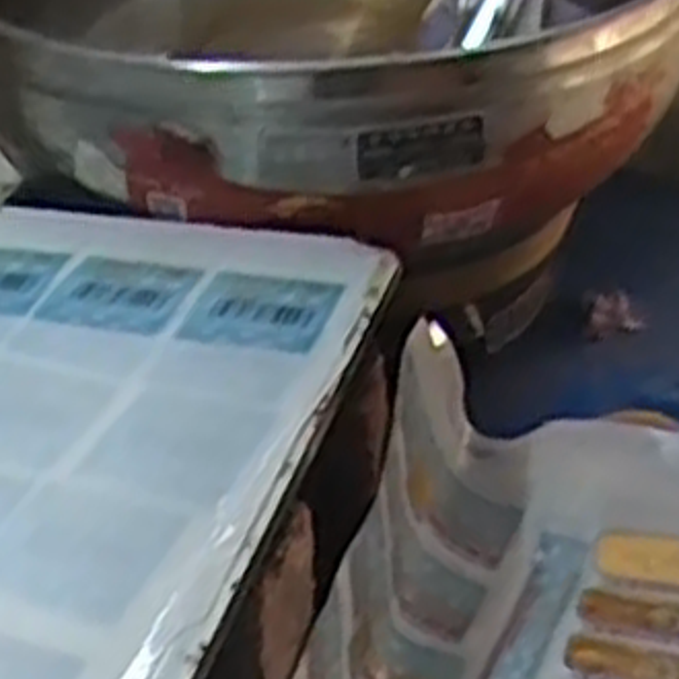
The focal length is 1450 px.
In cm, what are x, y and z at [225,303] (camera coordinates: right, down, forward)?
(-3.8, -1.2, 47.7)

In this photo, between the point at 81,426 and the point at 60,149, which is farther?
the point at 60,149

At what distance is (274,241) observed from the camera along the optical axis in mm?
509

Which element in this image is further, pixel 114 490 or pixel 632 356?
pixel 632 356

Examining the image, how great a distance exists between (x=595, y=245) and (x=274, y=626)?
0.362 m

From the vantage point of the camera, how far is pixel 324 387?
0.438m

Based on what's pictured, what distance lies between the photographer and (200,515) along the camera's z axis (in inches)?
15.49

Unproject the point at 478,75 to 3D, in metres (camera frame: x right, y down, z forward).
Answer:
(0.048, -0.091, 0.505)

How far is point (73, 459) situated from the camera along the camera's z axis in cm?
41.1

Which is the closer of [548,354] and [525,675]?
[525,675]

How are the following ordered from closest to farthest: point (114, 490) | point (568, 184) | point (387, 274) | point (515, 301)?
point (114, 490) → point (387, 274) → point (568, 184) → point (515, 301)

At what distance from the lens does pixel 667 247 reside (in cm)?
73.7

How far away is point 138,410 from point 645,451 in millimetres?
224

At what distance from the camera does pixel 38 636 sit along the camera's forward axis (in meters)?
0.358

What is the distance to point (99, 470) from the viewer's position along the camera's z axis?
41.0cm

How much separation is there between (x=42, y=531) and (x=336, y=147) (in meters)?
0.174

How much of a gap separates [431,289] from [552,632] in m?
0.140

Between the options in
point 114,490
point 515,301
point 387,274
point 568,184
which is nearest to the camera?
point 114,490

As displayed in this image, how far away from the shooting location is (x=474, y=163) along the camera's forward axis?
0.501 m

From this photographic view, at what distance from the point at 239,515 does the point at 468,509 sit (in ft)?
0.691

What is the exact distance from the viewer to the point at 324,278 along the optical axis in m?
0.486

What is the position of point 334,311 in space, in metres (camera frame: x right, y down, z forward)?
(-0.002, -0.009, 0.469)

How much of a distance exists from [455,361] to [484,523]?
6.8cm
